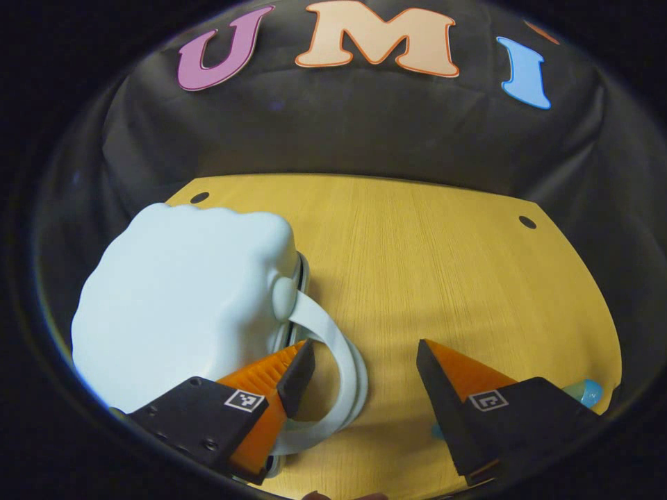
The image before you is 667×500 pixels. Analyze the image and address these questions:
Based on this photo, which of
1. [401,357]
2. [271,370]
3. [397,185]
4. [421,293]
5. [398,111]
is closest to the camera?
[271,370]

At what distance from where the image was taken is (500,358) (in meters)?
0.162

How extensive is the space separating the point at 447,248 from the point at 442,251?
1.2 centimetres

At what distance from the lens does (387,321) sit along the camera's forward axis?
0.698 ft

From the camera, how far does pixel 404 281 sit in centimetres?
25.2

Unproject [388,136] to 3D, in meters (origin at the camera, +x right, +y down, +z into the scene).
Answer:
(0.096, -0.248, 0.364)

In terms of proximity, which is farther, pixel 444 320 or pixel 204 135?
pixel 204 135

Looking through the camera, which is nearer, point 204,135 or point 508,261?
point 508,261

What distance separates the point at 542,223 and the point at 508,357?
1.316ft

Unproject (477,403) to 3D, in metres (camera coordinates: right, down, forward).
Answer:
(0.051, 0.066, 0.050)

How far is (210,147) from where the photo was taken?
42.3 cm

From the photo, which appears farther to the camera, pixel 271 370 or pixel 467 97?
pixel 467 97

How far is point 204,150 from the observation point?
1.407 ft

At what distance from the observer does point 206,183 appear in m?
0.469

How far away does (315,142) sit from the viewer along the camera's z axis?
0.400 meters

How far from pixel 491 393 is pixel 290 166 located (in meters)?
0.517

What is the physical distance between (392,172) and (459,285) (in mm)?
311

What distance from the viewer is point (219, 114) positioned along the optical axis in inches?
13.53

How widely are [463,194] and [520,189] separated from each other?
0.174m

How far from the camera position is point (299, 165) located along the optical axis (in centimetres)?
45.5

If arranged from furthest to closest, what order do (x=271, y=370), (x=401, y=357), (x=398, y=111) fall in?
(x=398, y=111) > (x=401, y=357) > (x=271, y=370)

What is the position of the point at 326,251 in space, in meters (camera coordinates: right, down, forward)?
(-0.010, 0.003, 0.289)

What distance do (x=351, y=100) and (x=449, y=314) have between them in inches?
16.10
